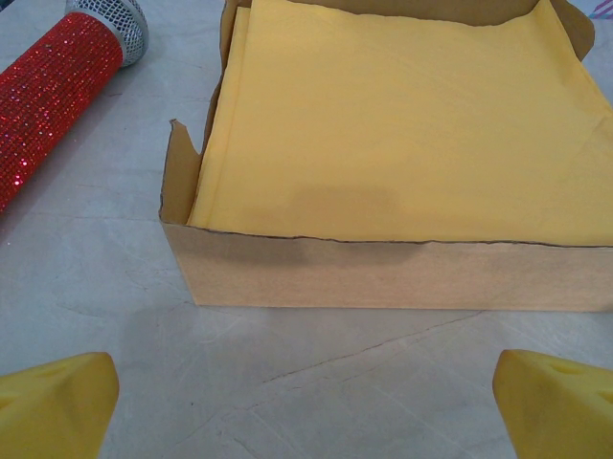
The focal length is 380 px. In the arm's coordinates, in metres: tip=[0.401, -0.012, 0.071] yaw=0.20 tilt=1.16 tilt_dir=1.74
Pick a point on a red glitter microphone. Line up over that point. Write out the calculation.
Red glitter microphone: pixel (52, 83)
Where the gripper would land: (295, 425)
Offset right in the image ~ -0.132 m
Offset up in the image ~ 0.155 m
Image right, in the arm's axes = (cos(yaw), sin(yaw)) = (cos(0.20), sin(0.20)) = (0.980, 0.199)
Image up, in the arm's axes = (-sin(yaw), cos(yaw)) = (-0.199, 0.980)
Move = offset right * image right + offset up * image up = -0.132 * (0.980, 0.199) + 0.155 * (-0.199, 0.980) = (-0.160, 0.126) m
New position = tip + move = (0.401, -0.012) + (-0.160, 0.126) = (0.241, 0.114) m
Distance to move = sqrt((-0.160)**2 + 0.126**2) = 0.204 m
Lined up to begin with (within 0.02 m)? 0.204 >= 0.02, so no
